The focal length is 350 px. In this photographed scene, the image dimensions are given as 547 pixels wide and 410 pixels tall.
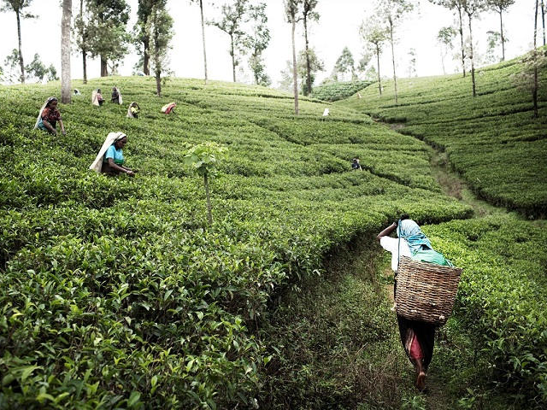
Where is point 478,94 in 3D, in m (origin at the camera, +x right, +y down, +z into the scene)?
(21.04, -11.38, 36.21)

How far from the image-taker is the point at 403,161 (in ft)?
70.5

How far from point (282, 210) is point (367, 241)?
2.99m

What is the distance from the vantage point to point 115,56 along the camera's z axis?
1287 inches

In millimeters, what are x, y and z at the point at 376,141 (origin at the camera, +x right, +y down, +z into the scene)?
(7471, -4621, 25430)

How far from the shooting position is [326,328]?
5.79 metres

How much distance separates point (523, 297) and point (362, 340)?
11.5 feet

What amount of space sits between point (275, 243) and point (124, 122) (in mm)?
12235

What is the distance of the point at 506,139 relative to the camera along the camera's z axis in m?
22.9

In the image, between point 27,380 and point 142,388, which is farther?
point 142,388

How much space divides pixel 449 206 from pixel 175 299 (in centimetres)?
1384

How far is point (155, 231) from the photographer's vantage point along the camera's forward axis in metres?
6.21

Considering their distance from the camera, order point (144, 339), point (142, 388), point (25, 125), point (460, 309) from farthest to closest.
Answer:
point (25, 125) → point (460, 309) → point (144, 339) → point (142, 388)

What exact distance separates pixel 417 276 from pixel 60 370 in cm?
411

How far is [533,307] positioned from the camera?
6.04 meters

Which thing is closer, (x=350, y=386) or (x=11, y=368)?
(x=11, y=368)

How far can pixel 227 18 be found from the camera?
5027 centimetres

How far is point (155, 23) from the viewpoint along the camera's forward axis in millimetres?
23616

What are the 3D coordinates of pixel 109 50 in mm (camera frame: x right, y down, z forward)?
(-14346, -13520, 30304)

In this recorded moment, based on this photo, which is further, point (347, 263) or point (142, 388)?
point (347, 263)

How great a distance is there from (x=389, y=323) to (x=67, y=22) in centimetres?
1852

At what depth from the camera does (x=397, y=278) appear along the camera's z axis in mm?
5075

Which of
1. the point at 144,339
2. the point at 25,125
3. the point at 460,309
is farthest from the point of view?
the point at 25,125
